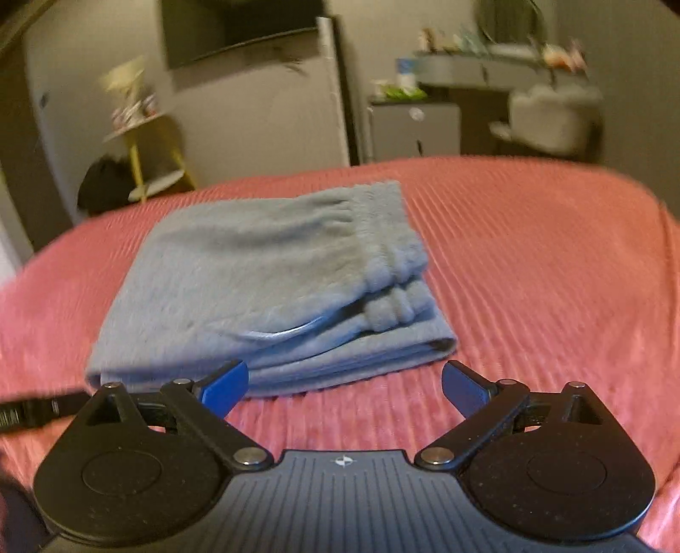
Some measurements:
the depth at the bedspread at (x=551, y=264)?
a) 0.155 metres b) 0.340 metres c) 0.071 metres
b

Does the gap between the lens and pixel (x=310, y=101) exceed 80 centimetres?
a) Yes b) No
a

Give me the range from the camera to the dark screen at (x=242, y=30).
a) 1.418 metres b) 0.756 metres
a

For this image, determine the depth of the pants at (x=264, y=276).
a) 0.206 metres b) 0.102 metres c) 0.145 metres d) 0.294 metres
d

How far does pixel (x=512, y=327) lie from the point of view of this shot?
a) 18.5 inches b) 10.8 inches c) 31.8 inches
b

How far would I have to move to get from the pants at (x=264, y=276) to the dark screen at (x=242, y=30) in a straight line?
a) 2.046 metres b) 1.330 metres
a

